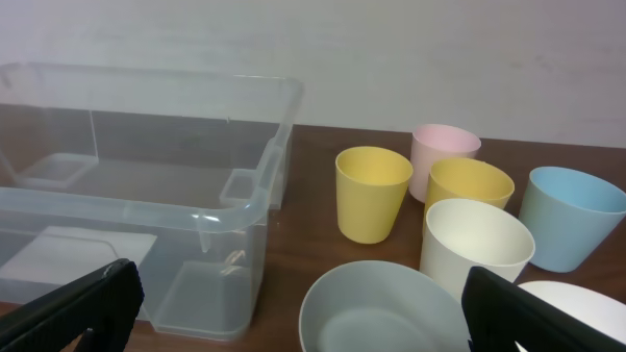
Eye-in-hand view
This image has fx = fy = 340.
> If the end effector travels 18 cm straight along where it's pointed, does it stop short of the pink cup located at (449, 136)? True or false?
True.
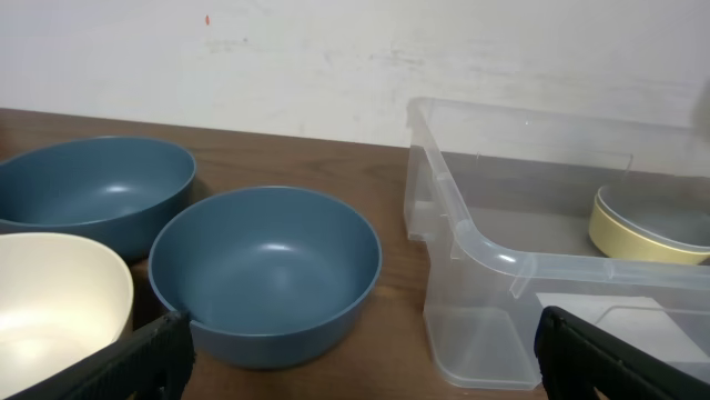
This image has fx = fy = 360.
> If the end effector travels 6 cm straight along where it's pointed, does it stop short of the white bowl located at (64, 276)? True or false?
True.
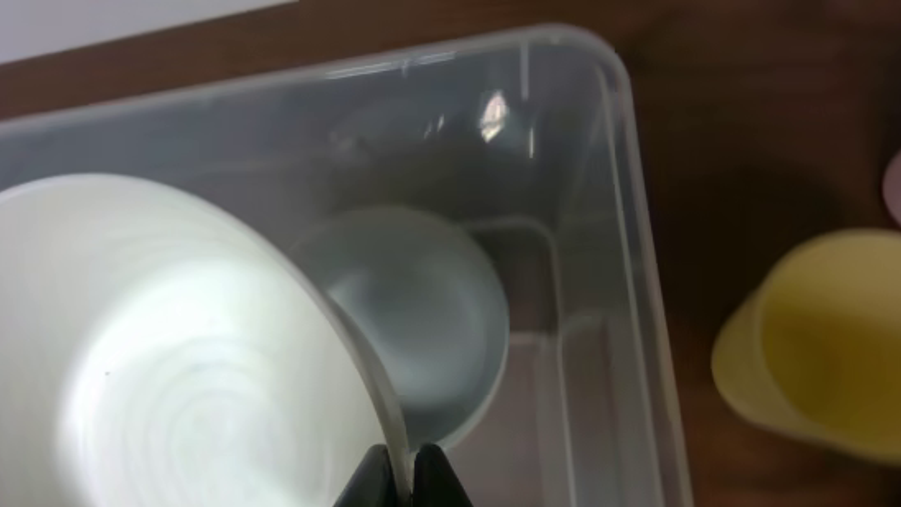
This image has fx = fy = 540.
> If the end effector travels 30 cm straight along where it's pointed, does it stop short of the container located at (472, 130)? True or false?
False.
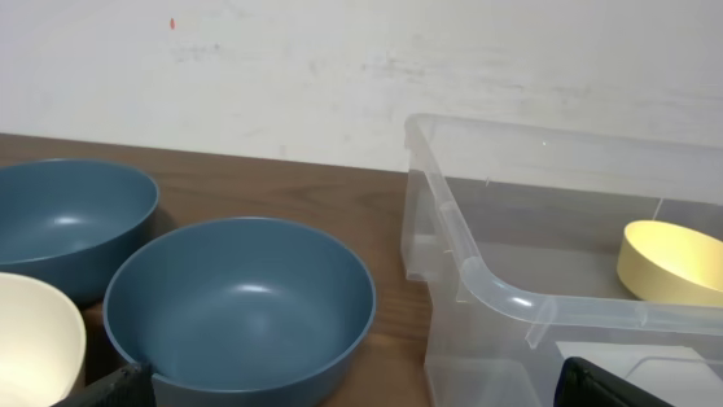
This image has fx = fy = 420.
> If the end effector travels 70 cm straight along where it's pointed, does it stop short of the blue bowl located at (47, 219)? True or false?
False.
